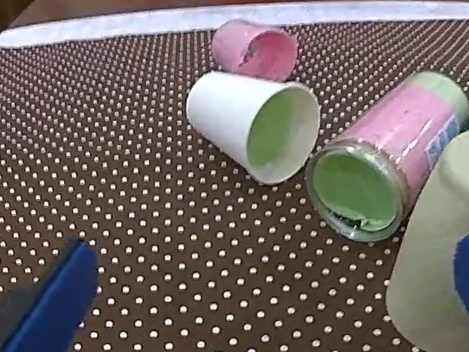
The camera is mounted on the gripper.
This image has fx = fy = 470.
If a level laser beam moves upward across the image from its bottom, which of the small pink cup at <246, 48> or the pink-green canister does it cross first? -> The pink-green canister.
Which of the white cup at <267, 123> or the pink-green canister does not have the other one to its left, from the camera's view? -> The white cup.
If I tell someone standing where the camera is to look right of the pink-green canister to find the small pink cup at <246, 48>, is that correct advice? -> No.
